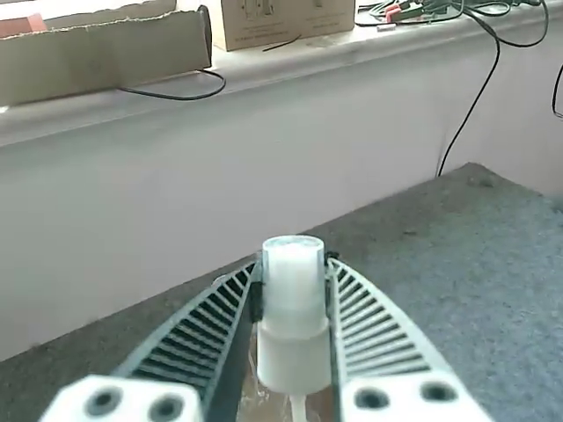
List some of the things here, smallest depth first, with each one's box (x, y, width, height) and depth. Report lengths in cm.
1. open cardboard box: [0, 0, 211, 106]; 33.1 cm
2. brown cardboard box: [203, 0, 152, 51]; 46.3 cm
3. black cable: [436, 0, 113, 177]; 59.5 cm

